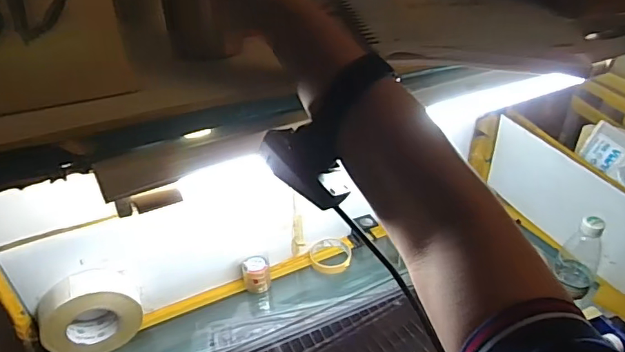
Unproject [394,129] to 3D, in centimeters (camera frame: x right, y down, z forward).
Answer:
(5.3, -3.0, 31.2)

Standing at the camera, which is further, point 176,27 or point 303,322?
point 303,322

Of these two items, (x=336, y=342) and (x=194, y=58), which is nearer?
(x=194, y=58)

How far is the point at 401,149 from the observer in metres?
0.307

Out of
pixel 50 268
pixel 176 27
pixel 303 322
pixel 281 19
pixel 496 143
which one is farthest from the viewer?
pixel 496 143

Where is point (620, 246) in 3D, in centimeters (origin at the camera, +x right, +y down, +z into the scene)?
(58.6, 13.5, 87.9)

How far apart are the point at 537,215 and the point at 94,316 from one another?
0.933 metres

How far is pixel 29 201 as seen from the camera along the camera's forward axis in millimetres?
912

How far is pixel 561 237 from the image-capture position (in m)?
1.013

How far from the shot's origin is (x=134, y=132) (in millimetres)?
361

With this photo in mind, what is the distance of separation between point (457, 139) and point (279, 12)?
869 mm

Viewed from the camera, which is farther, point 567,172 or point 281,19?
point 567,172

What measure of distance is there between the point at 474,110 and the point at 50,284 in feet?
2.916

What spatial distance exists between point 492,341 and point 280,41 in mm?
246

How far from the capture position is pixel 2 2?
30.2 cm

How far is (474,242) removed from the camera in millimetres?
267

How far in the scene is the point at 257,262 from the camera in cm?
91.7

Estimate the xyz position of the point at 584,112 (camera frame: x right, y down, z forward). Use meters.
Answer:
(0.615, -0.142, 1.064)

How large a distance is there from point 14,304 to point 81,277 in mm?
94

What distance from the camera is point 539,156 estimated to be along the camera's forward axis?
1000 millimetres

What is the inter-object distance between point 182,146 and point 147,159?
27 mm

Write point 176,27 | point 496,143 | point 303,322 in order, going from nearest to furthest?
point 176,27 < point 303,322 < point 496,143

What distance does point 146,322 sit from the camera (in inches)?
34.88
